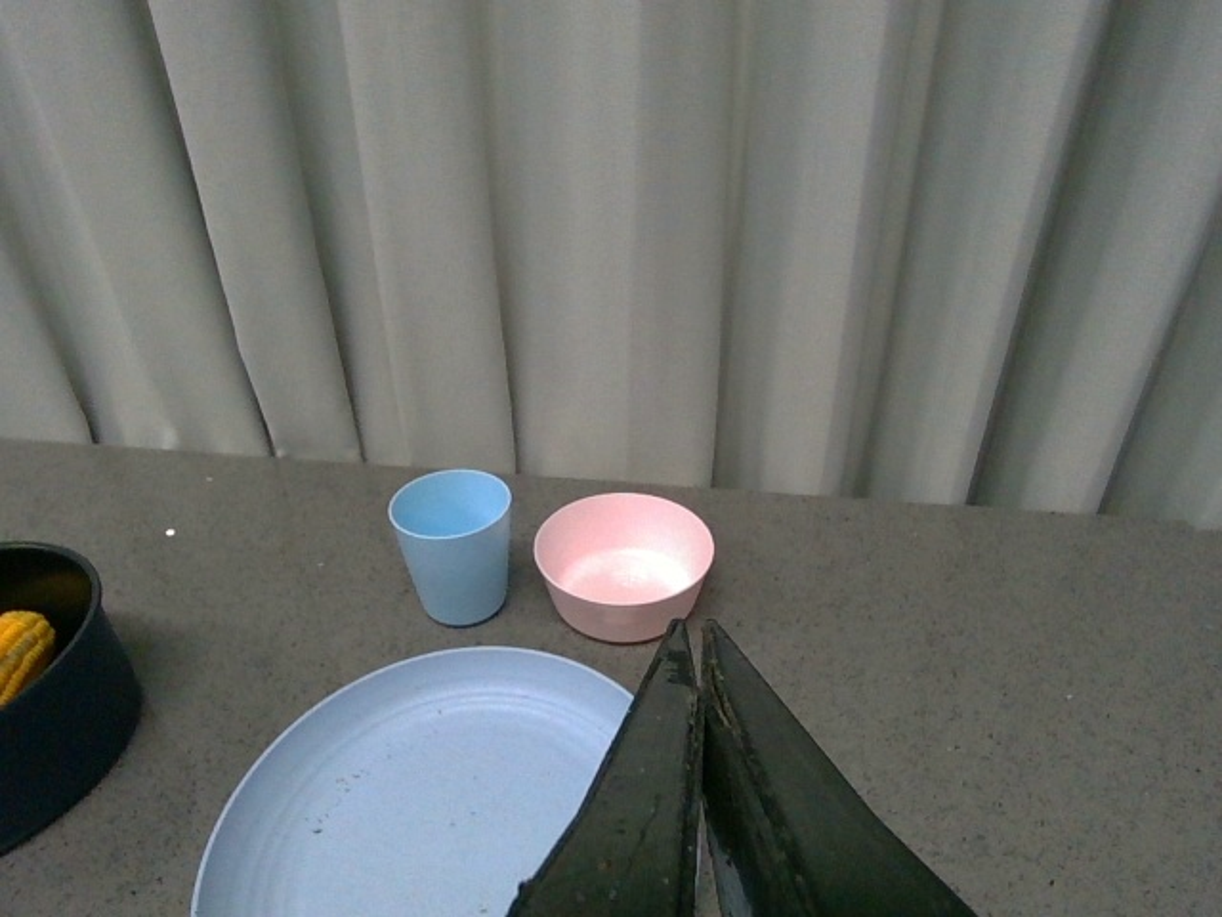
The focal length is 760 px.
Question: How broad is the cup near [447, 514]?
[A] 449 mm
[B] 125 mm
[C] 237 mm
[D] 66 mm
Answer: D

Question: I'd like to know the width of the bowl near [625, 558].
[A] 113 mm
[B] 66 mm
[C] 192 mm
Answer: A

Question: Please compare the cup near [447, 514] and the plate near [426, 788] and say which is nearer to the camera.
[A] the plate
[B] the cup
Answer: A

Question: Roughly how long would you say the cup near [447, 514] is?
[A] 49 mm
[B] 103 mm
[C] 23 mm
[D] 217 mm
Answer: B

